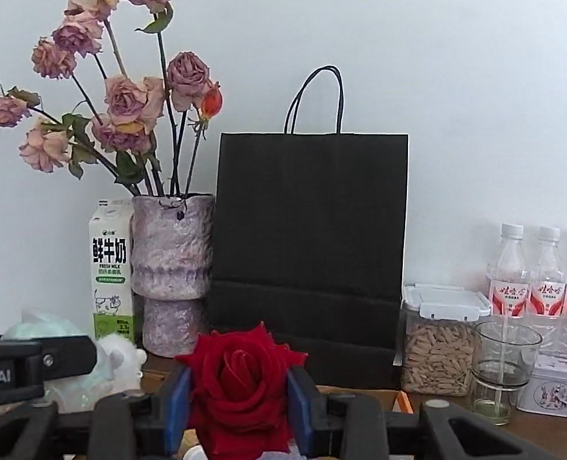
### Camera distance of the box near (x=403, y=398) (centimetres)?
approx. 36.4 centimetres

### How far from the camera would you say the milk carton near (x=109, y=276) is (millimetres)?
approx. 641 millimetres

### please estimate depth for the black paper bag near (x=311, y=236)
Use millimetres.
approx. 543 millimetres

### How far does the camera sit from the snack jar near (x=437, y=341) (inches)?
approx. 19.9 inches

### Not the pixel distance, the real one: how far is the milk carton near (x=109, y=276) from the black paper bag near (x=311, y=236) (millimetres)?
approx. 330 millimetres

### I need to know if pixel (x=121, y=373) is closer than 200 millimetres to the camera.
no

